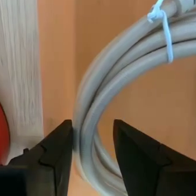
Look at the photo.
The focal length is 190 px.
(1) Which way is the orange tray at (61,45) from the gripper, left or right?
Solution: left
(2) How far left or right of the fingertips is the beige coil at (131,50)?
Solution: 16mm to the right
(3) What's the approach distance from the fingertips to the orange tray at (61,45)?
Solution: ~41mm
